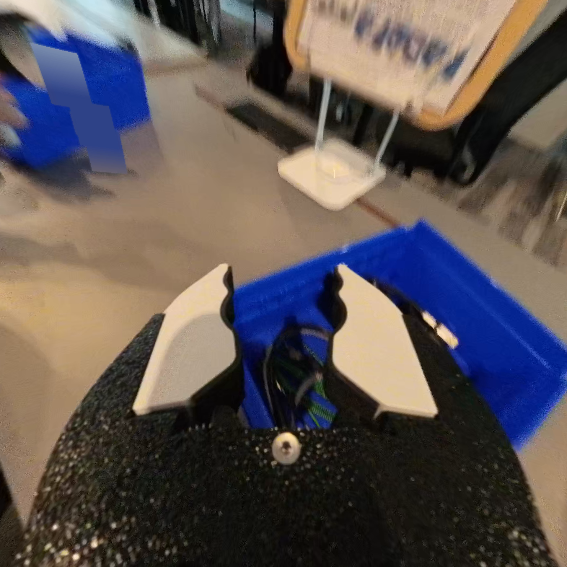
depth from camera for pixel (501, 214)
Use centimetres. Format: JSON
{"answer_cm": 180.7}
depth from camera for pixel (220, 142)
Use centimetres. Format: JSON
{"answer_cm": 53.6}
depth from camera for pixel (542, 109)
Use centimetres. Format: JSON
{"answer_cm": 244.3}
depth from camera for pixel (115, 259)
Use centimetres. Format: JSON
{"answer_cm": 33.5}
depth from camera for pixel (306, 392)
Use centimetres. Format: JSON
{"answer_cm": 26.7}
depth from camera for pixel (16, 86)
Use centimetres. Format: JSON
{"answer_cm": 34.4}
